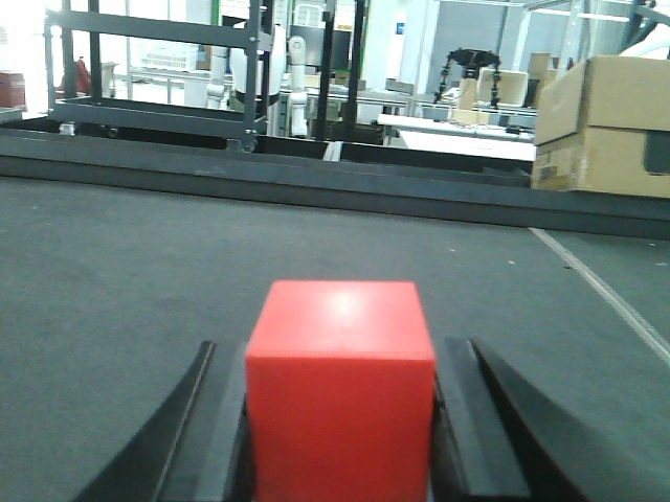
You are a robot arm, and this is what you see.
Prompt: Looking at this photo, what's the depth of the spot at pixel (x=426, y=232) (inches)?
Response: 36.9 inches

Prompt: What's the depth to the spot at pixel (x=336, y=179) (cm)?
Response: 100.4 centimeters

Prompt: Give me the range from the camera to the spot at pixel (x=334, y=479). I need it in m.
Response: 0.098 meters

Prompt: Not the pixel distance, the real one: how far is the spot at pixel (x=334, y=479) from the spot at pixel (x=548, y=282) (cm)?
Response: 73.8 centimeters

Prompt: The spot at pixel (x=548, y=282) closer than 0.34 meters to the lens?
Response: No

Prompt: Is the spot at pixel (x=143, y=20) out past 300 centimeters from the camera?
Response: No

